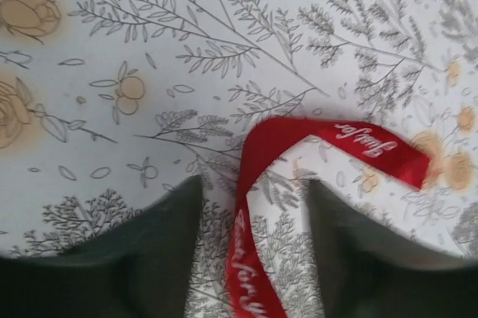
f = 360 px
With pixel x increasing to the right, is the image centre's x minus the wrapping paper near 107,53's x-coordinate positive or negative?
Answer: Positive.
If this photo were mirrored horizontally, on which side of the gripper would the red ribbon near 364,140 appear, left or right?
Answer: Left.
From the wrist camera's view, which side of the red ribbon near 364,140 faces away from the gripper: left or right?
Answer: Right.
